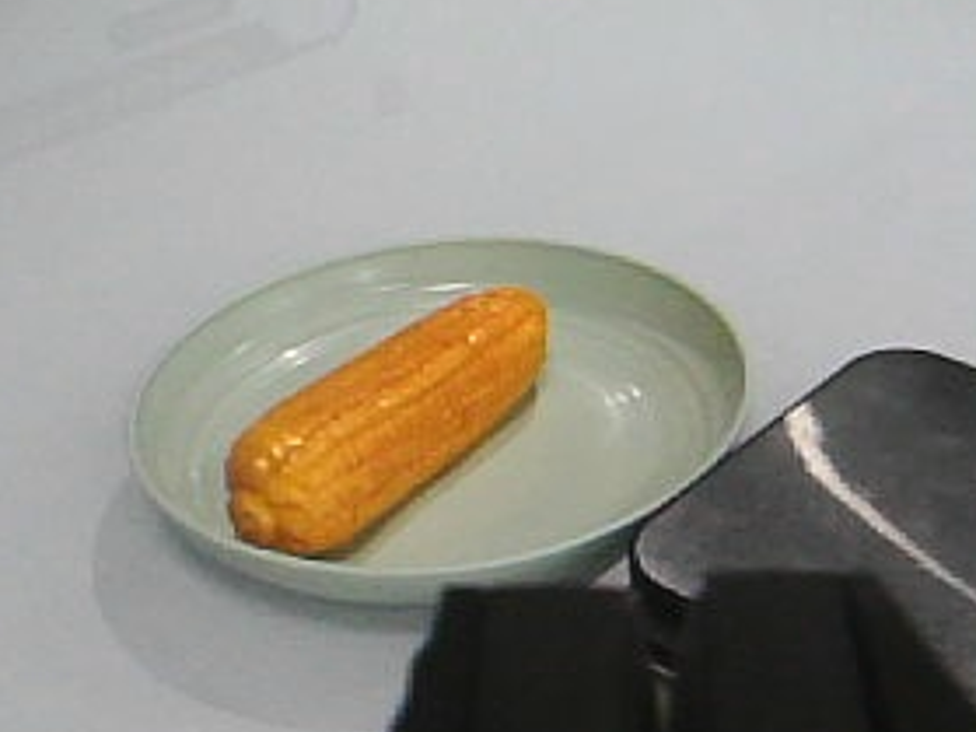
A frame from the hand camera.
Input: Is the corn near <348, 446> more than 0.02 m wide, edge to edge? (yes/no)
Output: Yes
